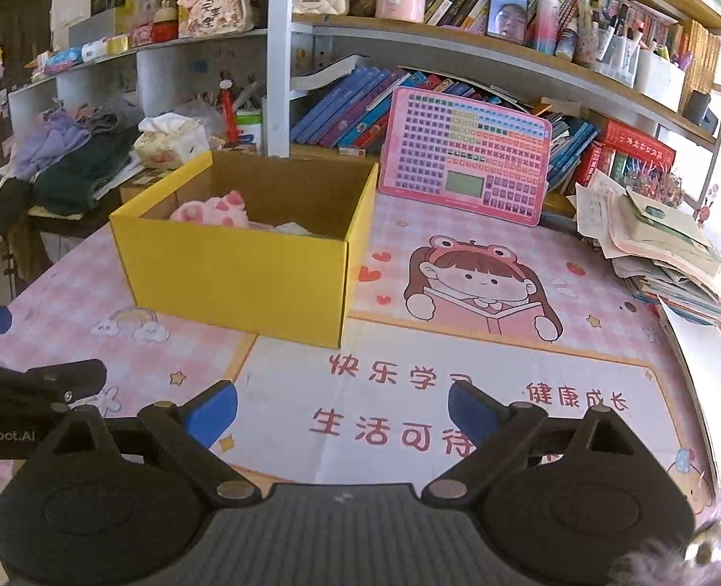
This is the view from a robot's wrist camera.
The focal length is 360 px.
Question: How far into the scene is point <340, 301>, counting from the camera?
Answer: 306 mm.

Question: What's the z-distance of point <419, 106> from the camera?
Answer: 608 mm.

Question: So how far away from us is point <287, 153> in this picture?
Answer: 690 mm.

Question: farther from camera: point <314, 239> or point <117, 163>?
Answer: Point <117, 163>.

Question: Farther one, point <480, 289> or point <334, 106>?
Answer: Point <334, 106>.

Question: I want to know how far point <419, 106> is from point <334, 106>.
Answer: 188 mm.

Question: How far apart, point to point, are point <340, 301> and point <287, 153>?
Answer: 500 mm.

